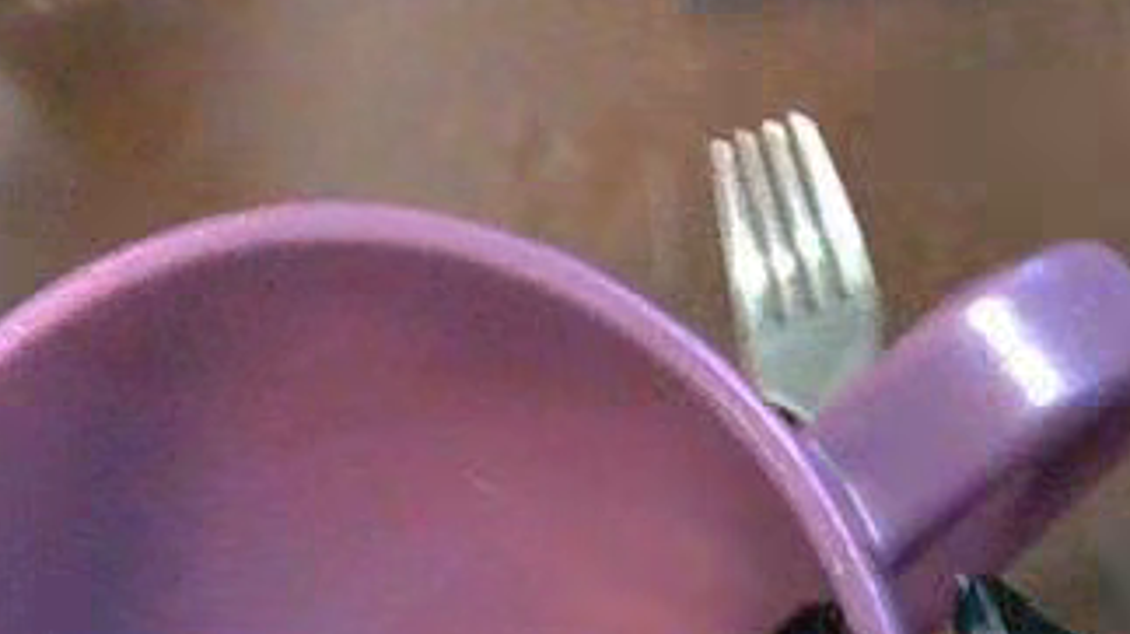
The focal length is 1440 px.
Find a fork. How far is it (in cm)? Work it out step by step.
Pixel: (792, 271)
Edges: (728, 282), (865, 251)
Apparent size = sqrt((865 - 728)**2 + (282 - 251)**2) = 140 px
Real size ~ 2.7 cm
Depth = focal length * real size / apparent size = 1440 * 2.7 / 140 = 27.8 cm
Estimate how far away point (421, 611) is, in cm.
14.6
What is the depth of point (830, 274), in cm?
26.4
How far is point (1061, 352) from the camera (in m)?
0.100
